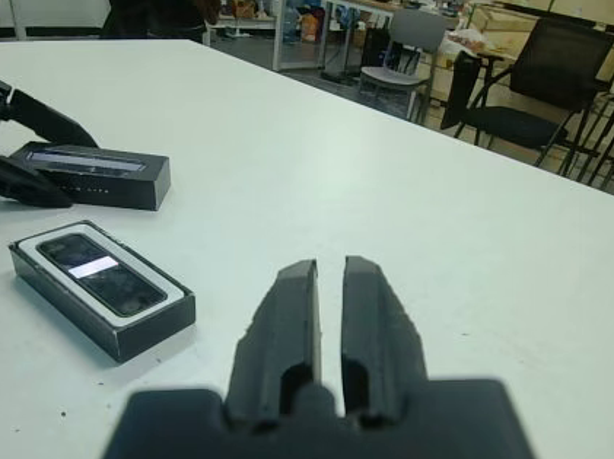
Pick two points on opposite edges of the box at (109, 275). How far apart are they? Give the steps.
Real size ≈ 5.2 cm
Edge pixels: (71, 319), (132, 250)
Size in the image = √((132 - 71)² + (319 - 250)²) = 92 px
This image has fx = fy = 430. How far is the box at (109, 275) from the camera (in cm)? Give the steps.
Distance = focal length · real size / size in the image = 430 · 5.2 / 92 = 24.3 cm
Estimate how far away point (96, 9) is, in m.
3.060
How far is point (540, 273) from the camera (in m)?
0.360
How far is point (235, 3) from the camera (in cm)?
381.0
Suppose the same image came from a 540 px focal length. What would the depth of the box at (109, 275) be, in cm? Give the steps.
Distance = focal length · real size / size in the image = 540 · 5.2 / 92 = 30.5 cm
